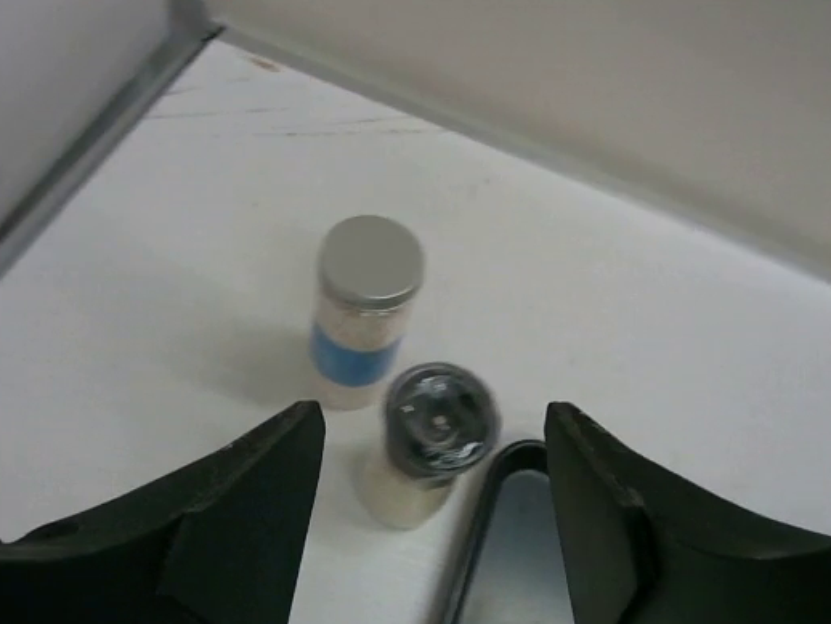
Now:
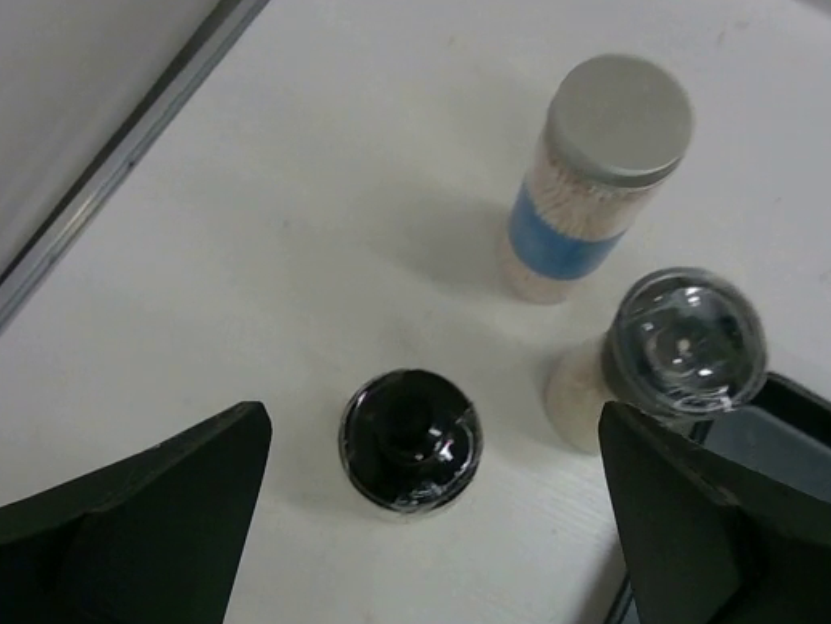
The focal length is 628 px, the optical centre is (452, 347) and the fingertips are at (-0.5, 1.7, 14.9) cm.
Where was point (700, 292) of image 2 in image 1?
[443, 379]
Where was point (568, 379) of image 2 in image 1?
[371, 468]
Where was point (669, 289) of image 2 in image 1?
[421, 380]
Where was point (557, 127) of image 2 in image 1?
[325, 270]
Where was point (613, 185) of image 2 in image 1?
[373, 308]
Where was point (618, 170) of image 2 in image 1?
[371, 297]
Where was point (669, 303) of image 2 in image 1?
[421, 390]
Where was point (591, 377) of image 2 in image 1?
[383, 462]
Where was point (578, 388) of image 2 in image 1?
[380, 474]
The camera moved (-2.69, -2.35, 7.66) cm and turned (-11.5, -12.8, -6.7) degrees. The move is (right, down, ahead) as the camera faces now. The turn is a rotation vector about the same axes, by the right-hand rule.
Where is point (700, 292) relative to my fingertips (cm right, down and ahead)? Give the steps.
In image 1: (443, 379)
Lens distortion: small
Without the rotation = (443, 379) rotated by (11.5, 12.8, 6.7) degrees = (590, 258)
Parallax in x = 590 − 700 = -110 px
Pixels from centre = 590 − 452 = 138 px
Depth = (focal length × move right − pixels from centre × move ahead) ÷ parallax = (628 × (-2.69) − 138 × 7.66) ÷ (-110) = (-1689.32 − 1057.08) ÷ (-110) = -2746.4 ÷ (-110) = 25.0 cm
Right of the camera = (x − centre x) × depth ÷ focal length = (700 − 452) × 25.0 ÷ 628 = 9.9 cm
Down from the camera = (y − centre y) × depth ÷ focal length = (292 − 347) × 25.0 ÷ 628 = -2.2 cm
Offset = (right, down, depth) − fingertips = (9.9, -2.2, 25.0) − (-0.5, 1.7, 14.9) = (10.4, -3.9, 10.1) cm
Is that point where the fingertips would close? no
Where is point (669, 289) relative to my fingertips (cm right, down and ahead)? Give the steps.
In image 1: (421, 380)
Lens distortion: small
Without the rotation = (421, 380) rotated by (11.5, 12.8, 6.7) degrees = (567, 257)
Parallax in x = 567 − 669 = -102 px
Pixels from centre = 567 − 452 = 115 px
Depth = (focal length × move right − pixels from centre × move ahead) ÷ parallax = (628 × (-2.69) − 115 × 7.66) ÷ (-102) = (-1689.32 − 880.9) ÷ (-102) = -2570.22 ÷ (-102) = 25.2 cm
Right of the camera = (x − centre x) × depth ÷ focal length = (669 − 452) × 25.2 ÷ 628 = 8.7 cm
Down from the camera = (y − centre y) × depth ÷ focal length = (289 − 347) × 25.2 ÷ 628 = -2.3 cm
Offset = (right, down, depth) − fingertips = (8.7, -2.3, 25.2) − (-0.5, 1.7, 14.9) = (9.2, -4.0, 10.3) cm
Is that point where the fingertips would close? no
